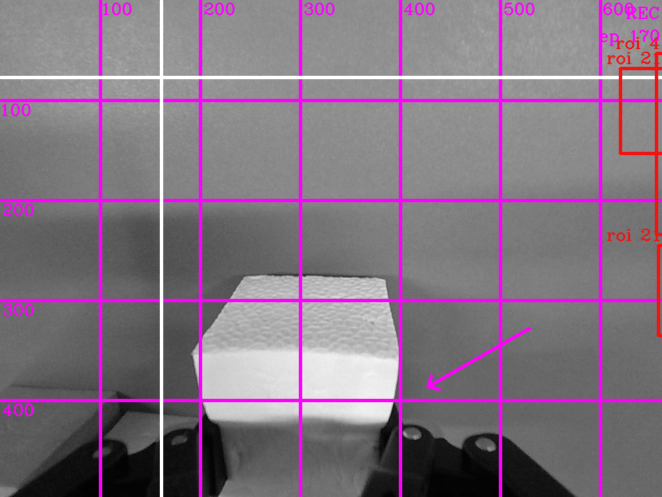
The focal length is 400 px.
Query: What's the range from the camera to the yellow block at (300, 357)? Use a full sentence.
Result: The z-distance from the camera to the yellow block at (300, 357) is 4 inches.
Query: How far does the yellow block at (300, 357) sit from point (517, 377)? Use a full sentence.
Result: Point (517, 377) and the yellow block at (300, 357) sit about 5 inches from each other.
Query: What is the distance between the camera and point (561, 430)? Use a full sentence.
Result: Point (561, 430) has a depth from the camera of 7 inches.
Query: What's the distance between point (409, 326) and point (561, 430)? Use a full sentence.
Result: A straight line from point (409, 326) to point (561, 430) would be 4 inches long.
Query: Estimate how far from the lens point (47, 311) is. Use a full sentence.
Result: Looking through the camera, point (47, 311) is about 8 inches away.
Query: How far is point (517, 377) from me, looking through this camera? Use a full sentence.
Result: The z-distance from the camera to point (517, 377) is 7 inches.
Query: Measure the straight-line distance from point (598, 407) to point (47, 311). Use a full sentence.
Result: The real-world distance between point (598, 407) and point (47, 311) is approximately 10 inches.
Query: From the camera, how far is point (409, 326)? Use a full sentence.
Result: The distance between the lens and point (409, 326) is 7 inches.
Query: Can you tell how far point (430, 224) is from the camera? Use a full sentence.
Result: The camera depth at point (430, 224) is 7 inches.
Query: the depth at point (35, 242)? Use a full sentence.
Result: The camera is separated from point (35, 242) by 7 inches.
